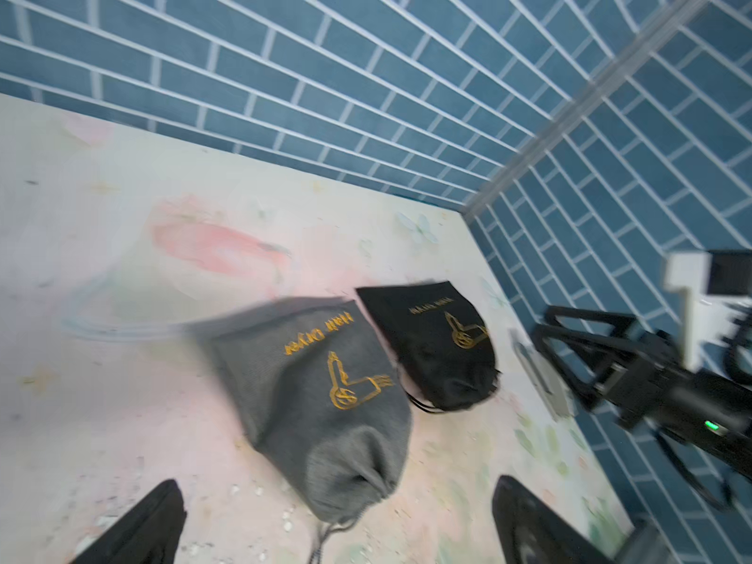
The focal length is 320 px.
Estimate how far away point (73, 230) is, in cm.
32.9
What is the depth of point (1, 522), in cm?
21.6
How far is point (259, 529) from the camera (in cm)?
28.7
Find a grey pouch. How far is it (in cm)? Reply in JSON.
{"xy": [325, 405], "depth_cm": 29.5}
